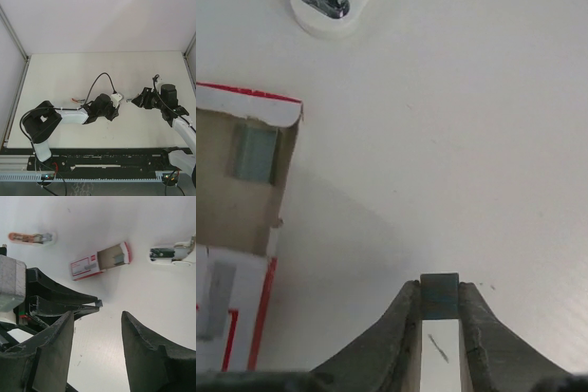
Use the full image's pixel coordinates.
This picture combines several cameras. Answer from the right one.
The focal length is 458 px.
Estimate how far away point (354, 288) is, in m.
0.172
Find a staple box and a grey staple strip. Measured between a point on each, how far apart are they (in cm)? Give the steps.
Staple box: at (213, 300), depth ≈ 14.9 cm
Grey staple strip: at (440, 284), depth ≈ 15.2 cm
Gap across the image ≈ 7.5 cm
Depth gap = 15.2 − 14.9 = 0.3 cm
Distance = √(gap across the image² + depth gap²) = √(7.5² + 0.3²) = 7.5 cm
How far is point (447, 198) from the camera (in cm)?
17.9
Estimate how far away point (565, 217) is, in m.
0.186
